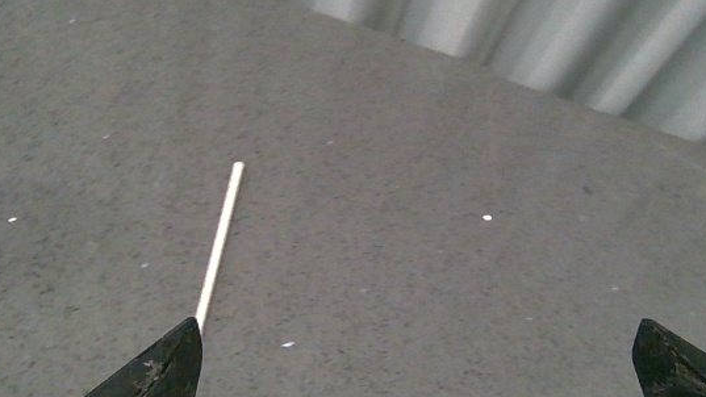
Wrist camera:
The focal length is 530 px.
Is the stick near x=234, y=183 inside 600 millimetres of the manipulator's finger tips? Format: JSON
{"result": true}
